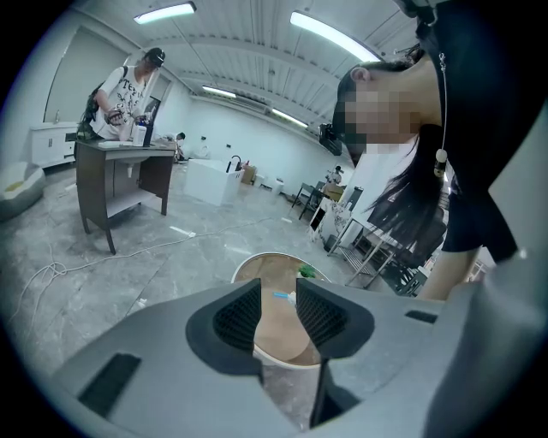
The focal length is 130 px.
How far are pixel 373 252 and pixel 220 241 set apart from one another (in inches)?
66.18

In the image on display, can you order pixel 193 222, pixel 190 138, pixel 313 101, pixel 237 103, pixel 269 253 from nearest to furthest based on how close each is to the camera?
1. pixel 269 253
2. pixel 193 222
3. pixel 313 101
4. pixel 237 103
5. pixel 190 138

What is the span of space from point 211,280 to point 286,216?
225.6 centimetres

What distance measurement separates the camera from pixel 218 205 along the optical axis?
1.98 metres

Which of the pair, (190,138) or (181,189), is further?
(190,138)

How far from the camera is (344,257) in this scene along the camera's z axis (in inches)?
83.22

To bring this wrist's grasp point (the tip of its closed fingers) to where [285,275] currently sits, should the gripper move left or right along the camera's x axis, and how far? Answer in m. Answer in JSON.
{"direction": "right", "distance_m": 0.056}

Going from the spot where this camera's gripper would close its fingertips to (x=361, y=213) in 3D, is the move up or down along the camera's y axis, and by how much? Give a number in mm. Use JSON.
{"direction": "up", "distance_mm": 98}

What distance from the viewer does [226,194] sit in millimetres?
2068

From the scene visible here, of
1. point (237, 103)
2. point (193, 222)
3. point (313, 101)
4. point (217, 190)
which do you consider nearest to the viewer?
point (193, 222)

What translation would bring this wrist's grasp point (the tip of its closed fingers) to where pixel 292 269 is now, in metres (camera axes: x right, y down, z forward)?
(0.099, 0.276, 0.654)

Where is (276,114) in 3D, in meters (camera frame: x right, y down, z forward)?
(0.032, -3.453, 3.696)

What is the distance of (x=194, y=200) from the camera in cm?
180.2

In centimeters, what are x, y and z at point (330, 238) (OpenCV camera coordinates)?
(96.6, 38.4, 211.8)

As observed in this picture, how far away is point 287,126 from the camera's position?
3923mm

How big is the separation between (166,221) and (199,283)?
2.738ft

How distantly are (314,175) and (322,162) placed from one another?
618 mm

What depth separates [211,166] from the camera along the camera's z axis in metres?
1.87

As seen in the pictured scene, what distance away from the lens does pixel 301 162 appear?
4642 millimetres

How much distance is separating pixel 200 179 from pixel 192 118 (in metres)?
4.04

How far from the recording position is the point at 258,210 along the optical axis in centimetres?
254.9

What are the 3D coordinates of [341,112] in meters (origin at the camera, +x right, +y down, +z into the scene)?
(0.137, -0.216, 0.208)

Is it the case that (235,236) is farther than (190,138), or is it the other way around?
(190,138)

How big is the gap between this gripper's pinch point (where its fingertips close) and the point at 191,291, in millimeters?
930

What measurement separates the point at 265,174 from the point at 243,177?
35.14 inches

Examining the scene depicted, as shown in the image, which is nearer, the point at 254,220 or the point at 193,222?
the point at 193,222

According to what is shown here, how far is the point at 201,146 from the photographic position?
4.09 metres
